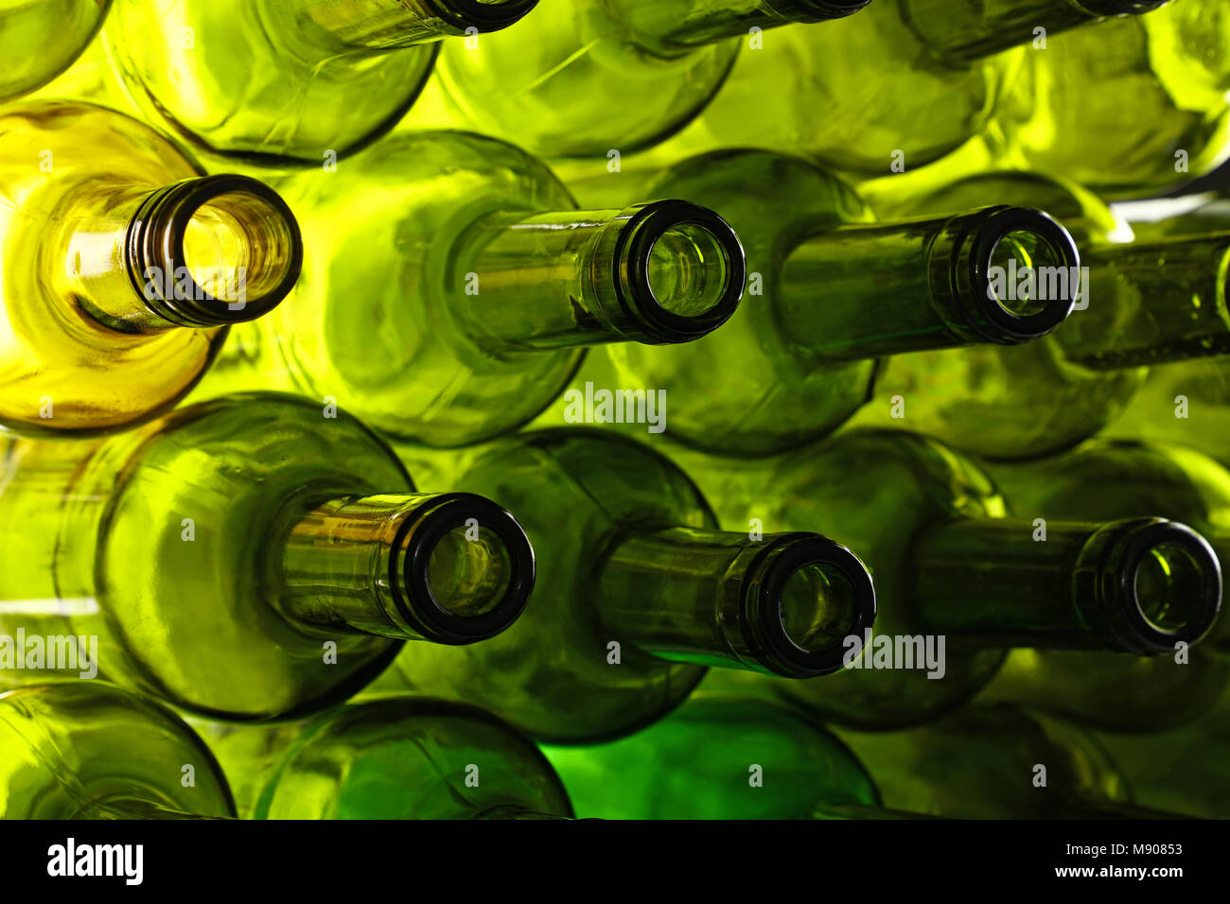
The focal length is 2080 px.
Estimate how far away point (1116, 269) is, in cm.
52.2
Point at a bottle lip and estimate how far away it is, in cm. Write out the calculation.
Position in the image: (170, 253)
Endpoints: (127, 236), (302, 267)
Size in pixels = √((302 − 127)² + (267 − 236)²) = 178 px
Actual size ≈ 3.3 cm
Depth = focal length × actual size ÷ size in pixels = 2080 × 3.3 ÷ 178 = 38.6 cm
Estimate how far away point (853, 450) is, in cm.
51.9
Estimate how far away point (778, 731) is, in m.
0.508
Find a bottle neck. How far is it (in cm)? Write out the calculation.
Position in the image: (1066, 584)
Endpoints: (911, 582), (1219, 587)
Size in pixels = √((1219 − 911)² + (587 − 582)²) = 308 px
Actual size ≈ 7.0 cm
Depth = focal length × actual size ÷ size in pixels = 2080 × 7.0 ÷ 308 = 47.3 cm
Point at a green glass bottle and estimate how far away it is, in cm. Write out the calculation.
Position in the image: (471, 286)
Endpoints: (235, 331), (741, 250)
Size in pixels = √((741 − 235)² + (331 − 250)²) = 512 px
Actual size ≈ 11.3 cm
Depth = focal length × actual size ÷ size in pixels = 2080 × 11.3 ÷ 512 = 45.9 cm
